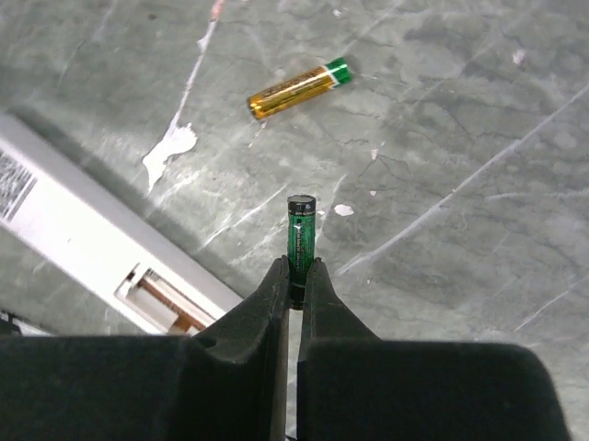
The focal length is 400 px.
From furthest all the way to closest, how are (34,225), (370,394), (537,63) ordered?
(34,225) → (537,63) → (370,394)

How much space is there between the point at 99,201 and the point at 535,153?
18.9 centimetres

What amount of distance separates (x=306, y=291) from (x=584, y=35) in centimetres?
14.9

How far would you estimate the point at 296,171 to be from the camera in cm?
17.8

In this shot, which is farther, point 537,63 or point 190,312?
point 190,312

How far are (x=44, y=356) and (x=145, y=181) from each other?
16.4cm

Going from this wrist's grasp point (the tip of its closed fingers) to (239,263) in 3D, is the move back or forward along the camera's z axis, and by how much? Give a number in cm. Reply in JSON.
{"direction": "forward", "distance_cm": 4.7}

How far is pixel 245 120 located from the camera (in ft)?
0.570

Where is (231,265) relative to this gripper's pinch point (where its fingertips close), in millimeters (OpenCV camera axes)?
(-33, 4, 48)

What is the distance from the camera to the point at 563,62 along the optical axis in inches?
6.00

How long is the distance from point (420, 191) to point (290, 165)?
5.9cm

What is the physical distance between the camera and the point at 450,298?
19.0 cm

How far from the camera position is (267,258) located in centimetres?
19.3

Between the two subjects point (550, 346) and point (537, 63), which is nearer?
point (537, 63)

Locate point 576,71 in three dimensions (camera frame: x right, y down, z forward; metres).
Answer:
(0.114, -0.060, 0.153)

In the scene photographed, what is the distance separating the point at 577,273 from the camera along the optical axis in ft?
0.588

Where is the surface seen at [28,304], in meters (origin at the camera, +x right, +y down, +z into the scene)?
(-0.140, 0.044, 0.217)

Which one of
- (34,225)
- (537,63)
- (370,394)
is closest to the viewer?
(370,394)

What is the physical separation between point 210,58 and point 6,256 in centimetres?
14.6

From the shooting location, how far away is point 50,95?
179mm

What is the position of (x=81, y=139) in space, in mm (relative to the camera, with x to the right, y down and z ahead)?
(-96, -37, 184)

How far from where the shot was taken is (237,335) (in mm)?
79

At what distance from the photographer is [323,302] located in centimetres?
10.0

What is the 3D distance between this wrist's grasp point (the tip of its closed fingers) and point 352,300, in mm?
58

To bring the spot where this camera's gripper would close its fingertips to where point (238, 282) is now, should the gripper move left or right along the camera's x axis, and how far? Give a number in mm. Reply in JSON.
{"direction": "left", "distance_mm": 30}

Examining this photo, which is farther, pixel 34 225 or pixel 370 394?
pixel 34 225

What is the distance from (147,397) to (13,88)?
0.655ft
